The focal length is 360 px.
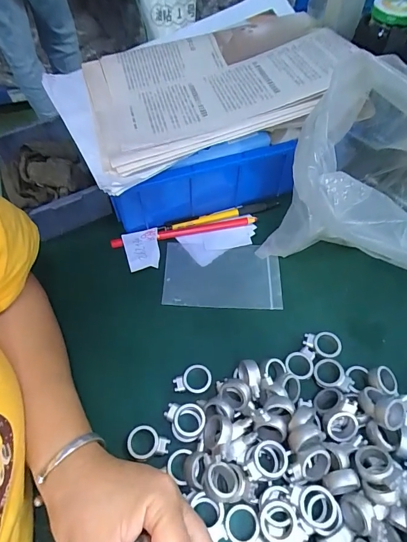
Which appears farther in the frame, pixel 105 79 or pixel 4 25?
pixel 4 25

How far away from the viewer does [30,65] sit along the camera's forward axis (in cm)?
167.7

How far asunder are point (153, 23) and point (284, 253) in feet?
8.104

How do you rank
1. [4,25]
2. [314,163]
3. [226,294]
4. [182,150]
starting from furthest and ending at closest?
[4,25]
[226,294]
[182,150]
[314,163]

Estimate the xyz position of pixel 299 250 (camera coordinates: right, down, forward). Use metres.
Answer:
(0.109, -0.023, 0.410)

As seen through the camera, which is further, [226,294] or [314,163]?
[226,294]

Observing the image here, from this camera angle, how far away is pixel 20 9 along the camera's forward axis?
1.498 m

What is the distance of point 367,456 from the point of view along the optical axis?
0.283 m

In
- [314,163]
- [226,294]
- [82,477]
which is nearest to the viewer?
[82,477]

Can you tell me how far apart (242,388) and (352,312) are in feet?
0.478

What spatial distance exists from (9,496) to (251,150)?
0.351m

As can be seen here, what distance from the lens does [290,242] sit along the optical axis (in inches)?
15.26

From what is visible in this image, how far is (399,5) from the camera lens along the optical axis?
352 millimetres

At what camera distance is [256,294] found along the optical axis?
382 millimetres

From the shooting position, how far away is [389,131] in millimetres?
317

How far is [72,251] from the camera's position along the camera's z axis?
414 millimetres

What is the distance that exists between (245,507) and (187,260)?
0.239 metres

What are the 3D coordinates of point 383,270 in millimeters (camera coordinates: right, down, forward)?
(197, -1, 395)

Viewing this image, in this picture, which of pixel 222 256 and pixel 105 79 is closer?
pixel 222 256

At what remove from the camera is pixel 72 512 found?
0.211 meters

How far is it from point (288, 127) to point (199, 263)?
0.550ft

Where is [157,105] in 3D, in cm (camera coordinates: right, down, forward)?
(-5.3, -18.8, 41.1)

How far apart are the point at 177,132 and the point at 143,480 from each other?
1.013 ft
